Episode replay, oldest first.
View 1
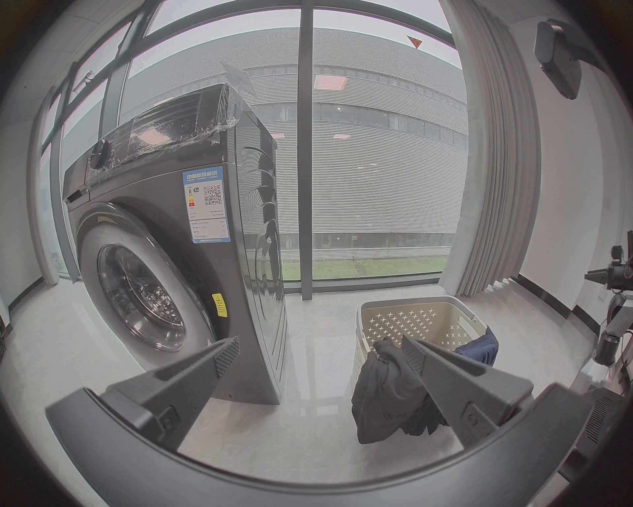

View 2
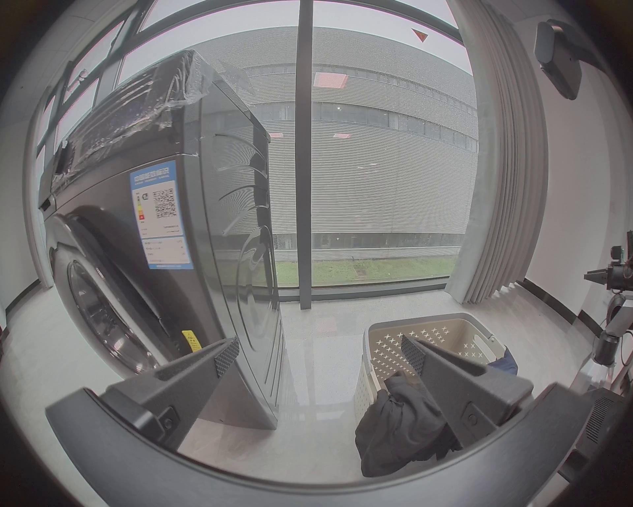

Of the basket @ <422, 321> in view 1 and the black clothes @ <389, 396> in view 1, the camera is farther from the basket.
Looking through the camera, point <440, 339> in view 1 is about 52 cm away.
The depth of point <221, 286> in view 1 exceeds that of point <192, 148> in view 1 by 9 cm.
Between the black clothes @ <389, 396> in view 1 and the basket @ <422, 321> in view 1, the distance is 38 cm.
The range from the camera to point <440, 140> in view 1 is 86 cm.
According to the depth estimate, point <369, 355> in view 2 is 33 cm from the camera.
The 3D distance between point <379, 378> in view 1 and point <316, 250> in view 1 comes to 90 cm.
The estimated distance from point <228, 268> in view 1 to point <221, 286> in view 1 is 4 cm.
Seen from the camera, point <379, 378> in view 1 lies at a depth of 27 cm.
